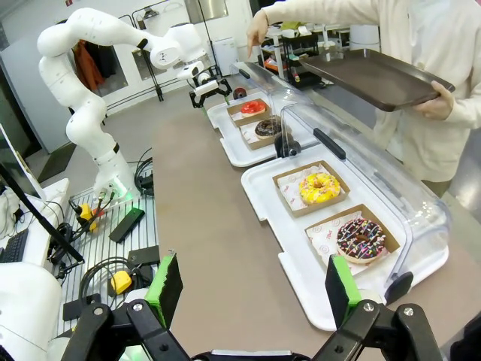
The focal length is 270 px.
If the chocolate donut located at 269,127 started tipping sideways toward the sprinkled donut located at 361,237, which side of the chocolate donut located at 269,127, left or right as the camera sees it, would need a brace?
Right.
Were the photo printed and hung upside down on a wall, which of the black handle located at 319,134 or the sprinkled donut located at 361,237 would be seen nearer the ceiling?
The sprinkled donut.
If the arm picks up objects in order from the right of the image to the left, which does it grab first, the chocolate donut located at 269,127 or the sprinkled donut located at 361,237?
The sprinkled donut.
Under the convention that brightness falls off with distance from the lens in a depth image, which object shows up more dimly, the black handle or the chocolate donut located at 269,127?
The chocolate donut.
